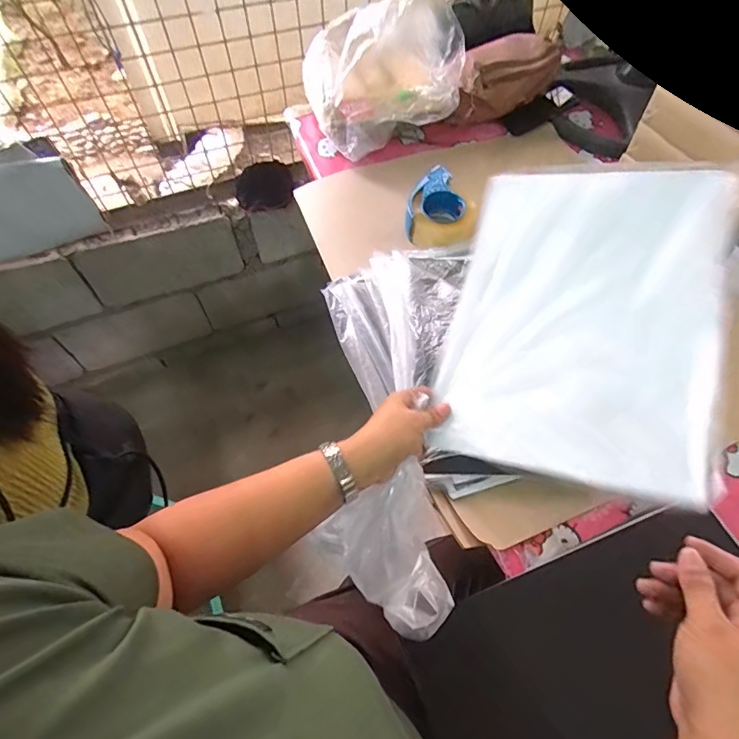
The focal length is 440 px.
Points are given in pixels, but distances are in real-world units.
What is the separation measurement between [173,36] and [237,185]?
347mm

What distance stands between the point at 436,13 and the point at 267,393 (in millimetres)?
1006

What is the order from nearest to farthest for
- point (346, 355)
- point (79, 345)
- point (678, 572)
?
point (678, 572) → point (346, 355) → point (79, 345)

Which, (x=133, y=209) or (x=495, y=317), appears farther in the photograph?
(x=133, y=209)

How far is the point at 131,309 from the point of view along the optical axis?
1.254m

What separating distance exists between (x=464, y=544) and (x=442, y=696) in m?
0.160

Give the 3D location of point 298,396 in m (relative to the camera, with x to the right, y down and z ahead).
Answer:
(-0.216, 0.082, 1.337)

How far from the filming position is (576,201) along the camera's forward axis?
1.766ft

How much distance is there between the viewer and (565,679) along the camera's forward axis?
1.536 feet

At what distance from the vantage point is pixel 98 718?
16.1 centimetres

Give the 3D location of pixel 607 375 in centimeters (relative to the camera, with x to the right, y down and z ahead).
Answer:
(24.7, 0.6, 45.7)

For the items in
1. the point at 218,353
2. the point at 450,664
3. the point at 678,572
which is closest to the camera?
the point at 678,572

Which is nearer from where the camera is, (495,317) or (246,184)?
(495,317)

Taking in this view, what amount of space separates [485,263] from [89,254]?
101.9 centimetres

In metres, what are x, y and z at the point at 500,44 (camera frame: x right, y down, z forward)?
(0.276, -0.685, 0.930)

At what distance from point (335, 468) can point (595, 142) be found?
94.3 cm

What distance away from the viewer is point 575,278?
0.503 meters

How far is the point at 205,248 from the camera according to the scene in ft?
3.959

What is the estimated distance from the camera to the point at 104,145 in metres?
2.195

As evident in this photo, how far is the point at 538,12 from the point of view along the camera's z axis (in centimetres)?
111.0

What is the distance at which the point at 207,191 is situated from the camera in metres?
1.146

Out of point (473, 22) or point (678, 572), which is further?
point (473, 22)

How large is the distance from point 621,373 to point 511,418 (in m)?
0.119
